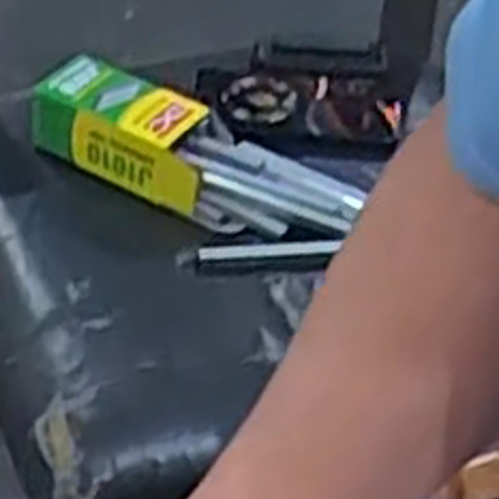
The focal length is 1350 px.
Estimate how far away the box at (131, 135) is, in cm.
100.6
